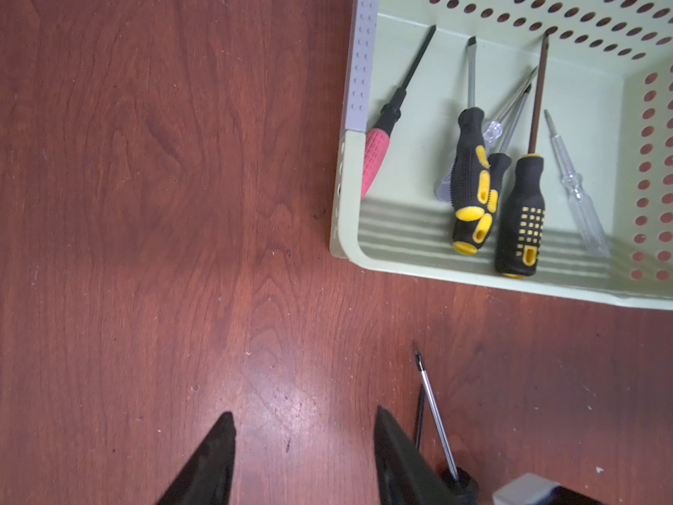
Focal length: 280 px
Seen from the camera, of point (283,38) and point (109,300) the further one is point (283,38).
Relative to the camera, point (122,126) sits at a depth of 19 centimeters.
The distance from the camera to point (612,444) is 29 centimeters.
In the depth comparison of point (376,429) and point (202,65), the closer one is point (376,429).
The image puts point (368,224) at a depth of 24 centimeters.
